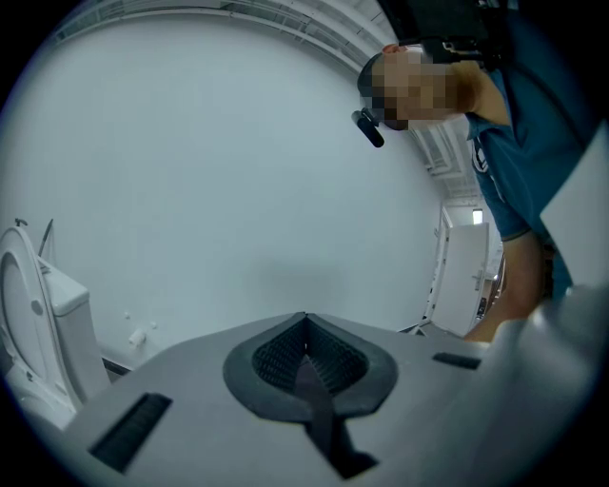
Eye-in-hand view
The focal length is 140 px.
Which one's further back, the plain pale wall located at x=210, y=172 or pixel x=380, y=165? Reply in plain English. That's pixel x=380, y=165.
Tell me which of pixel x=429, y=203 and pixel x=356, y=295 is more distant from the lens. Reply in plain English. pixel x=429, y=203
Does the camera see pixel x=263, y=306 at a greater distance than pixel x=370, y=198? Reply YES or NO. NO
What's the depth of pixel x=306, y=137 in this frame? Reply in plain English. 67 centimeters.
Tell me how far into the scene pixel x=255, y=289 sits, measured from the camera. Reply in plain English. 63 centimeters, roughly.
